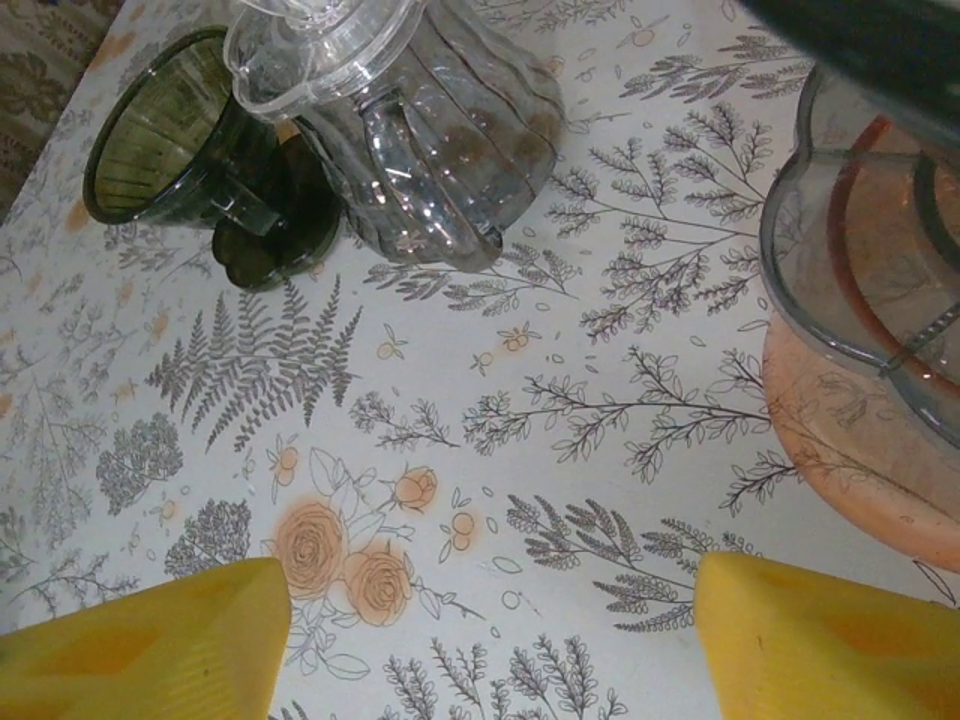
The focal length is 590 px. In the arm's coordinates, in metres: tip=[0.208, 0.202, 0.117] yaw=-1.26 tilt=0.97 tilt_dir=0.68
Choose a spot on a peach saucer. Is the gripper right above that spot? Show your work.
Peach saucer: pixel (840, 449)
Where the gripper would land: (652, 604)
Error right in the image ≈ 0.059 m
Error up in the image ≈ 0.038 m
Image right, in the arm's axes = (cos(yaw), sin(yaw)) = (cos(-1.26), sin(-1.26)) = (0.306, -0.952)
Image up, in the arm's axes = (-sin(yaw), cos(yaw)) = (0.952, 0.306)
Move = error right × image right + error up × image up = 0.059 × (0.306, -0.952) + 0.038 × (0.952, 0.306) = (0.054, -0.045) m
Goal = tip + move = (0.208, 0.202) + (0.054, -0.045) = (0.262, 0.157) m
Length of the move = √(0.054² + (-0.045)²) = 0.070 m
Lined up (within 0.02 m)? 0.070 ≥ 0.02, so no
